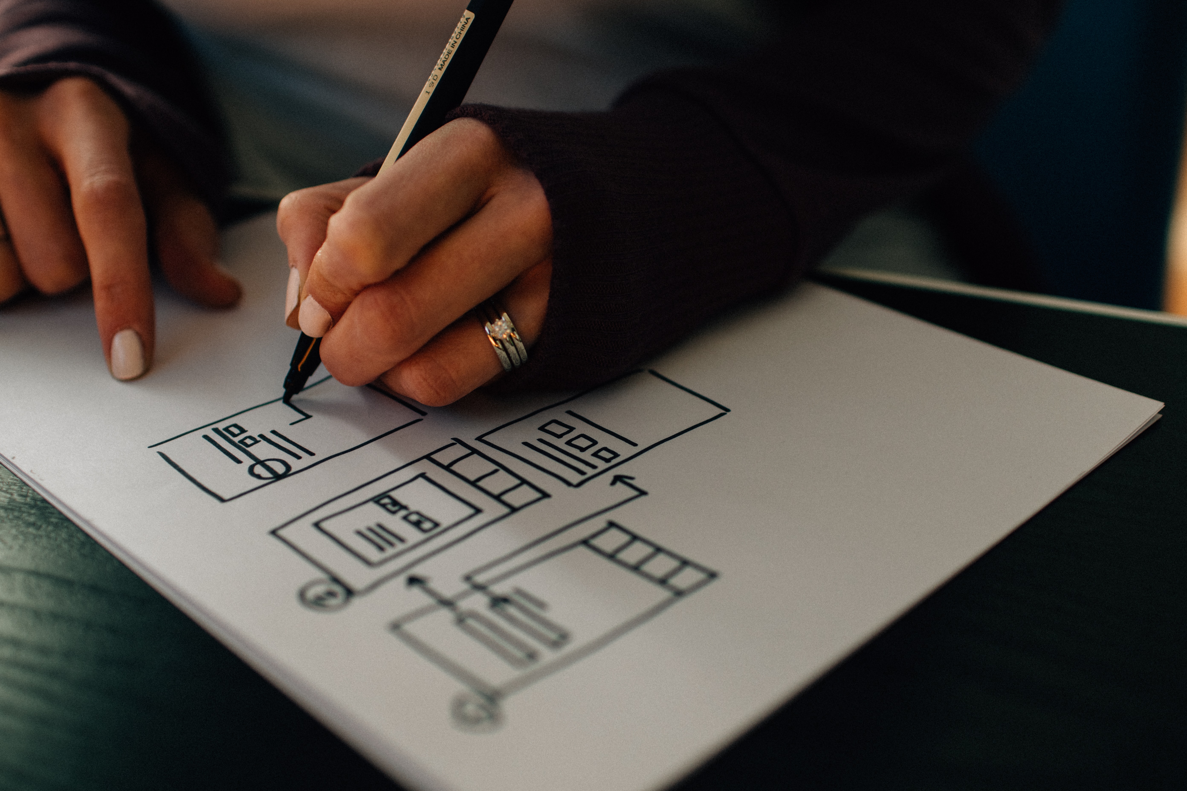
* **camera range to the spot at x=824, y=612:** 8.5 inches
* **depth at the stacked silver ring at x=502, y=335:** 11.0 inches
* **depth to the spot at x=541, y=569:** 8.9 inches
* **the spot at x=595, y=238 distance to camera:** 11.0 inches
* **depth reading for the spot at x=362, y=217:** 10.0 inches
